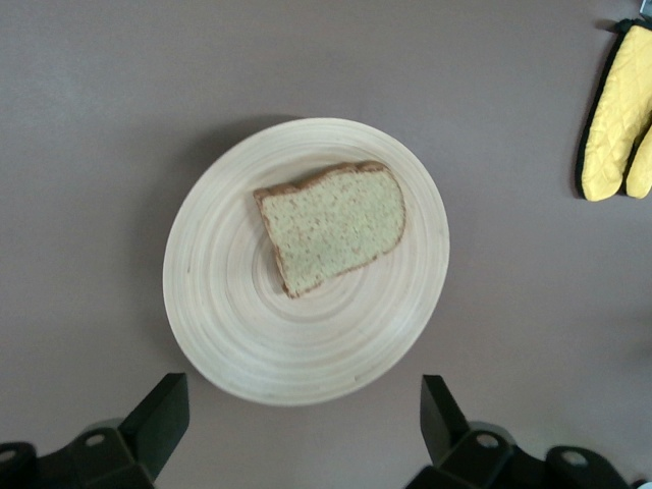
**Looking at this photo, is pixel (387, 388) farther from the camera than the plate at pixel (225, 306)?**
yes

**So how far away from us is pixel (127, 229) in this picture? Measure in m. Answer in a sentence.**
The depth of pixel (127, 229) is 0.354 metres.

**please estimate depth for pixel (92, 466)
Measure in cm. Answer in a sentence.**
Relative to the camera, pixel (92, 466) sits at a depth of 9.3 centimetres.

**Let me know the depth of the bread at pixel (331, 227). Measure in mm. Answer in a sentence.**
From the viewpoint of this photo, the bread at pixel (331, 227) is 393 millimetres away.

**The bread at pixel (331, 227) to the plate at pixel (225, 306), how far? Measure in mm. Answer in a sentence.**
The bread at pixel (331, 227) and the plate at pixel (225, 306) sit about 130 millimetres from each other.

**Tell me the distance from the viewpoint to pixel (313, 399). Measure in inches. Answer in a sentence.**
The estimated depth of pixel (313, 399) from the camera is 17.4 inches.

